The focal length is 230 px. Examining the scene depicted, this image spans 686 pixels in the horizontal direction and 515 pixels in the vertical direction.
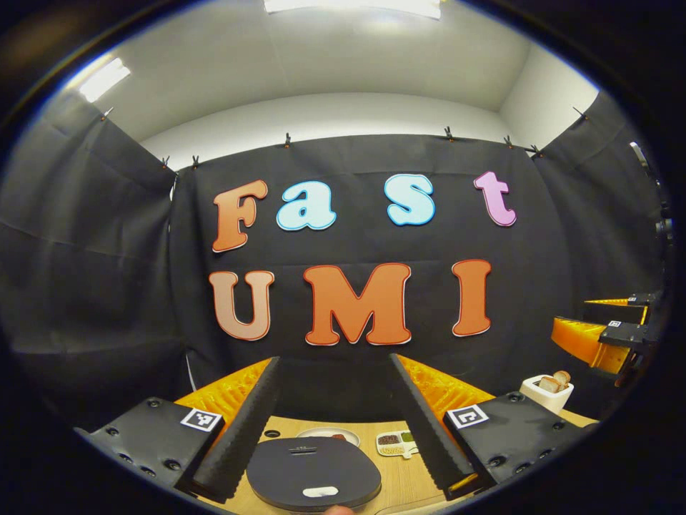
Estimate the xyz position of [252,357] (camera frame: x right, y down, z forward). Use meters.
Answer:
(-0.347, 0.446, 0.763)

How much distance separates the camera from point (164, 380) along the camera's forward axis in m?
0.62

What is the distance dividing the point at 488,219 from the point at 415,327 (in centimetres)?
51.9

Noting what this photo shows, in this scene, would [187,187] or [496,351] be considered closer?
[496,351]

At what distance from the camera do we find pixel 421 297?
27.91 inches

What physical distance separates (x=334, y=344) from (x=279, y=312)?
0.24 meters

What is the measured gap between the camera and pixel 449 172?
0.80 meters

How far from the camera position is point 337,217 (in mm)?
810

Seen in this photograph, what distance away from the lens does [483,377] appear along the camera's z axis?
22.77 inches

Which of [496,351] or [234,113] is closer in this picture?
[496,351]

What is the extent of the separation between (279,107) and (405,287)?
205.1cm

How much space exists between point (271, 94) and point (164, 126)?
52.82 inches

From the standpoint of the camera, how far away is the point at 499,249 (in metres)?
0.69

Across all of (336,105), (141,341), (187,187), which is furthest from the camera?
(336,105)

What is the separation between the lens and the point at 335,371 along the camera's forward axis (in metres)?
0.70

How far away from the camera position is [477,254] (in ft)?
2.30

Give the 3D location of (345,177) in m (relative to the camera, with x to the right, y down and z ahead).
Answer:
(0.014, -0.363, 0.858)

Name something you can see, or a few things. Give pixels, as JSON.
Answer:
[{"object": "pale plate", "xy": [329, 433]}, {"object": "white chopstick holder", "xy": [547, 395]}, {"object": "pale button", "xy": [320, 491]}]
